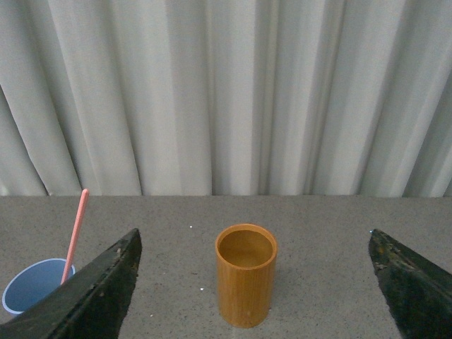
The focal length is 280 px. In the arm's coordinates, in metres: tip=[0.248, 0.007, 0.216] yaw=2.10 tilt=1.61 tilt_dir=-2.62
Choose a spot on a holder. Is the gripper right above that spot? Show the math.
Holder: at (245, 282)
Going straight down, the gripper lands: below the picture
Offset right in the picture ≈ 0.009 m
Offset up in the picture ≈ 0.171 m
Picture right, in the arm's axes = (cos(yaw), sin(yaw)) = (cos(2.10), sin(2.10)) = (-0.505, 0.863)
Picture up, in the arm's axes = (-sin(yaw), cos(yaw)) = (-0.863, -0.505)
Move = offset right · picture right + offset up · picture up = 0.009 · (-0.505, 0.863) + 0.171 · (-0.863, -0.505) = (-0.152, -0.079) m
New position = tip + move = (0.248, 0.007) + (-0.152, -0.079) = (0.096, -0.072) m
Length of the move = √((-0.152)² + (-0.079)²) = 0.171 m
Lined up (within 0.02 m)? 0.171 ≥ 0.02, so no
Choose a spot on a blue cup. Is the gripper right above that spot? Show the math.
Blue cup: at (30, 284)
Going straight down, the gripper lands: below the picture
Offset right in the picture ≈ -0.272 m
Offset up in the picture ≈ 0.178 m
Picture right, in the arm's axes = (cos(yaw), sin(yaw)) = (cos(2.10), sin(2.10)) = (-0.505, 0.863)
Picture up, in the arm's axes = (-sin(yaw), cos(yaw)) = (-0.863, -0.505)
Move = offset right · picture right + offset up · picture up = -0.272 · (-0.505, 0.863) + 0.178 · (-0.863, -0.505) = (-0.016, -0.325) m
New position = tip + move = (0.248, 0.007) + (-0.016, -0.325) = (0.232, -0.318) m
Length of the move = √((-0.016)² + (-0.325)²) = 0.325 m
Lined up (within 0.02 m)? 0.325 ≥ 0.02, so no
